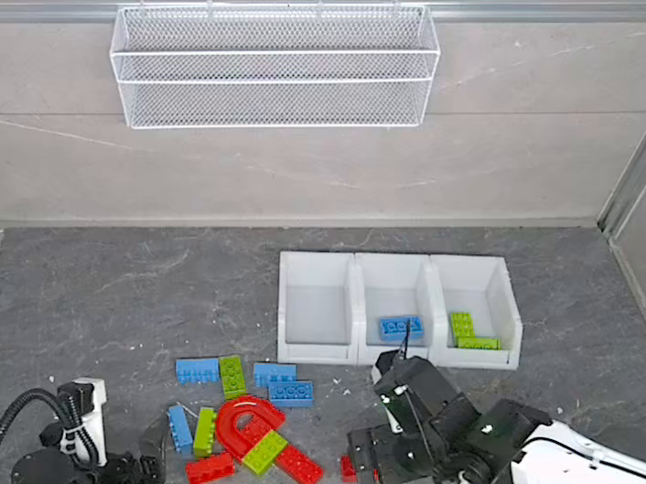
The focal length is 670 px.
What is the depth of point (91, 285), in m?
1.15
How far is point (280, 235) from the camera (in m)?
1.23
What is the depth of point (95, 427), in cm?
71.7
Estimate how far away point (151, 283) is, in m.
1.15
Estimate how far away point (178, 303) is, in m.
1.12
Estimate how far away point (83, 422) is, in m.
0.69
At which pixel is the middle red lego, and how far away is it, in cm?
(306, 471), 91.5 cm
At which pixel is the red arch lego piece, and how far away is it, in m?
(242, 424), 0.972 m
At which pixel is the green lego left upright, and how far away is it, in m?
(205, 435), 0.938 m
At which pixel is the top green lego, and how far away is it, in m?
(231, 368), 1.017 m
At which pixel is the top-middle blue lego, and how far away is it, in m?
(263, 373), 0.996 m
